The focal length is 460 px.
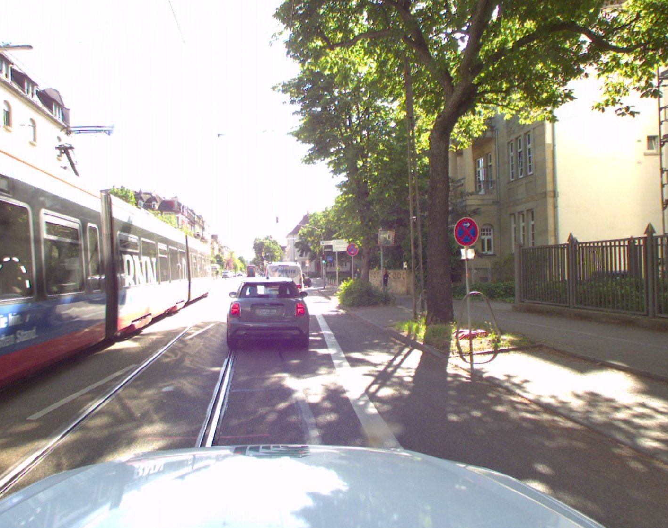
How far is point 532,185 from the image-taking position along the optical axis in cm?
2567

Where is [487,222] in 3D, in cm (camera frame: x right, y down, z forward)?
(867, -236, 2872)

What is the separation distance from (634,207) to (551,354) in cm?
1998

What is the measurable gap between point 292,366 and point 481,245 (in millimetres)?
23115

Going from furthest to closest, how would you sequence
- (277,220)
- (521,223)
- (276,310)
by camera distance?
(277,220) > (521,223) > (276,310)

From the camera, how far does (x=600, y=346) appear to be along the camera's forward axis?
29.0 feet

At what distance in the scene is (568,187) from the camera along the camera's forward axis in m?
24.5

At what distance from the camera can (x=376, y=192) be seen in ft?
61.9

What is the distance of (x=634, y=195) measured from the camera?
82.2 ft

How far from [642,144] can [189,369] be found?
2598 centimetres

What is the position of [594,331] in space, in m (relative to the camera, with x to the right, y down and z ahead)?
(5.37, 1.42, 10.69)

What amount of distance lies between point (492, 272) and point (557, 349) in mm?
20220

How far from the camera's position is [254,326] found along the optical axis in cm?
874

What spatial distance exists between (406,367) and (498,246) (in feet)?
74.2

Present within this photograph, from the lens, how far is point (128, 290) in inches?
392

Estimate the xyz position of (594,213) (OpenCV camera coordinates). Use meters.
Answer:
(12.36, -2.40, 24.66)

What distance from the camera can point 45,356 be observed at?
230 inches

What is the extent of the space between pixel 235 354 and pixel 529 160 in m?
25.8

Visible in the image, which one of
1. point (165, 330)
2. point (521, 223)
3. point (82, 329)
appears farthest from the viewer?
point (521, 223)

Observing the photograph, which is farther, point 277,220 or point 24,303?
point 277,220

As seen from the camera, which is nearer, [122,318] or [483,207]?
[122,318]

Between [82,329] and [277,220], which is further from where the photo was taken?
[277,220]

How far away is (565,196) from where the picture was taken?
24.5 m
